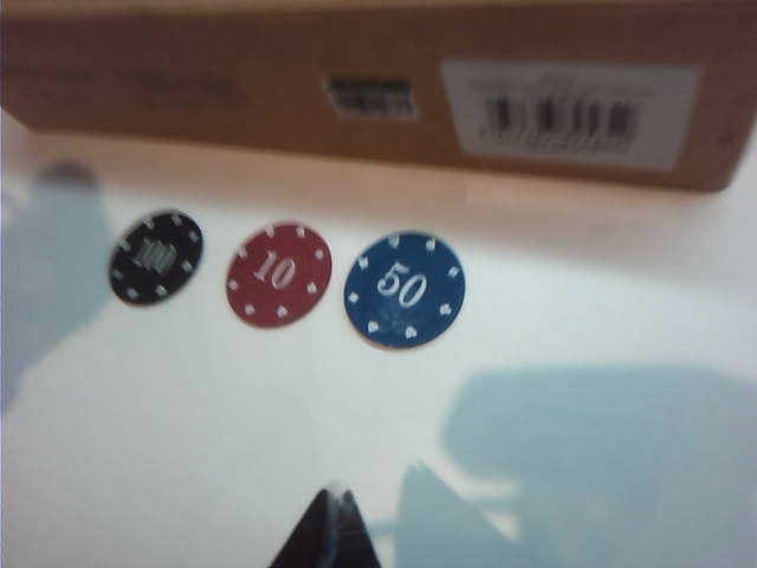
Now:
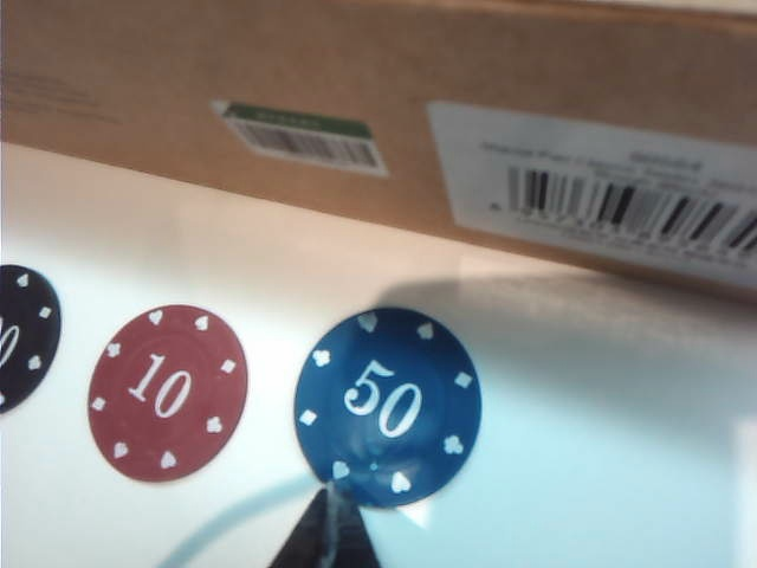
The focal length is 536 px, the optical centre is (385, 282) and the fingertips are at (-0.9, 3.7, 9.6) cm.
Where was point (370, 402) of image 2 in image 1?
[393, 287]
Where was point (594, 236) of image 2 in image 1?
[541, 145]
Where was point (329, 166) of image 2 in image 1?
[384, 119]
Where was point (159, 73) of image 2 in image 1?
[295, 64]
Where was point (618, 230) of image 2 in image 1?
[551, 137]
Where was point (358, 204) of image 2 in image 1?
[400, 150]
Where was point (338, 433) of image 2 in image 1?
[372, 306]
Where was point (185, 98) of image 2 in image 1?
[305, 80]
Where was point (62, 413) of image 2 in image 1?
[207, 293]
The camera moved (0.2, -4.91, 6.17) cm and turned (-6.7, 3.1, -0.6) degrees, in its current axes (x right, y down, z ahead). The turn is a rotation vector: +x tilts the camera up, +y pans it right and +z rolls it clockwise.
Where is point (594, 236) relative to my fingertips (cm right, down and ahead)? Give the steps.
Match in image 1: (541, 145)
Lens distortion: small
Without the rotation = (541, 145) rotated by (6.7, -3.1, 0.6) degrees = (517, 80)
Shift in y = 80 - 236 = -156 px
Pixels from centre = 80 - 282 = -202 px
Depth = (focal length * move down - pixels from centre * move ahead) / shift = (536 * (-4.91) - (-202) * 6.17) / (-156) = (-2631.76 - (-1246.34)) / (-156) = -1385.42 / (-156) = 8.9 cm
Right of the camera = (x - centre x) * depth / focal length = (594 - 385) * 8.9 / 536 = 3.5 cm
Down from the camera = (y - centre y) * depth / focal length = (236 - 282) * 8.9 / 536 = -0.8 cm
From the fingertips = (right, down, depth) - fingertips = (3.5, -0.8, 8.9) - (-0.9, 3.7, 9.6) = (4.4, -4.5, -0.7) cm
Between the fingers? no
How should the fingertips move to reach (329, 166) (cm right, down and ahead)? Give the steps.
Match in image 1: (384, 119)
Lens distortion: small
Without the rotation = (384, 119) rotated by (6.7, -3.1, 0.6) degrees = (356, 47)
Shift in y = 47 - 166 = -119 px
Pixels from centre = 47 - 282 = -235 px
Depth = (focal length * move down - pixels from centre * move ahead) / shift = (536 * (-4.91) - (-235) * 6.17) / (-119) = (-2631.76 - (-1449.95)) / (-119) = -1181.81 / (-119) = 9.9 cm
Right of the camera = (x - centre x) * depth / focal length = (329 - 385) * 9.9 / 536 = -1.0 cm
Down from the camera = (y - centre y) * depth / focal length = (166 - 282) * 9.9 / 536 = -2.1 cm
From the fingertips = (right, down, depth) - fingertips = (-1.0, -2.1, 9.9) - (-0.9, 3.7, 9.6) = (-0.1, -5.8, 0.3) cm
Between the fingers? no
